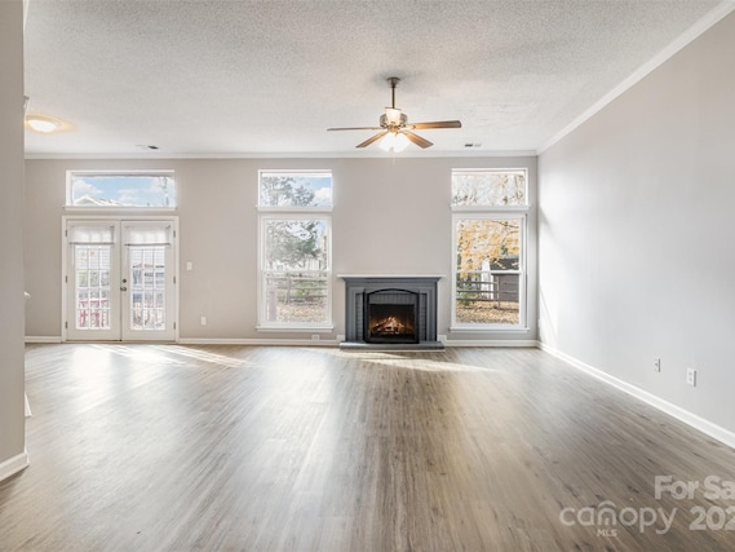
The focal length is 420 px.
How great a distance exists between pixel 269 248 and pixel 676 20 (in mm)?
5591

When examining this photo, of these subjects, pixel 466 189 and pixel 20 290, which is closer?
pixel 20 290

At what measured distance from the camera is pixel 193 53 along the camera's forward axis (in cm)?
363

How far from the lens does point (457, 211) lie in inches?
260

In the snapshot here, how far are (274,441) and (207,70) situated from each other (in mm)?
3302

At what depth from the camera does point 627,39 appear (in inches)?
131

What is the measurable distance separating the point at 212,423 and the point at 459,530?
2.08m

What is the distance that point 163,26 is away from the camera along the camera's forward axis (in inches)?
128

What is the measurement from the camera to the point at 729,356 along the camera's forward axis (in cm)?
287

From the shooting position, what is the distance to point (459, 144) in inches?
242

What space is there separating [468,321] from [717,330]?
3837mm

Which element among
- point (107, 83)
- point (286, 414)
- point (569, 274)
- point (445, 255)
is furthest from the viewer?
point (445, 255)

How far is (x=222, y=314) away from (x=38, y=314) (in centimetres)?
298

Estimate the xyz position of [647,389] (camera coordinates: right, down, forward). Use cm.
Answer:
(253, 102, 377)

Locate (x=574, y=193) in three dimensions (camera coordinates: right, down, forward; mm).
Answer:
(2596, -1037, 5272)

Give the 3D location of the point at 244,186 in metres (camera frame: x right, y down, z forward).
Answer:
(-1.96, -1.42, 6.80)

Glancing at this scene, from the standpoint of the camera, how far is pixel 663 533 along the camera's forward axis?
6.06 ft

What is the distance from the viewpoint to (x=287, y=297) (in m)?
6.83

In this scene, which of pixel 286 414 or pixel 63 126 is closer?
pixel 286 414

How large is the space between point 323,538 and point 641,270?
359cm

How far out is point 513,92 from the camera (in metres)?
4.38

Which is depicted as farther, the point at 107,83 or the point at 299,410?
the point at 107,83

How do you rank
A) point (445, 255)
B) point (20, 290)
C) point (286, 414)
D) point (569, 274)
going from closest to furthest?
point (20, 290)
point (286, 414)
point (569, 274)
point (445, 255)
